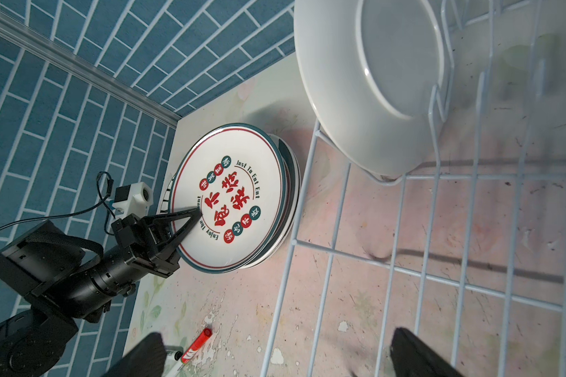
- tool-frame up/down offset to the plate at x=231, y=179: down 3.8cm
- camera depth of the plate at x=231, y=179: 36.3cm
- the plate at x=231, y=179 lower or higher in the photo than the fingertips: higher
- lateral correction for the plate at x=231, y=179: left 6.4cm
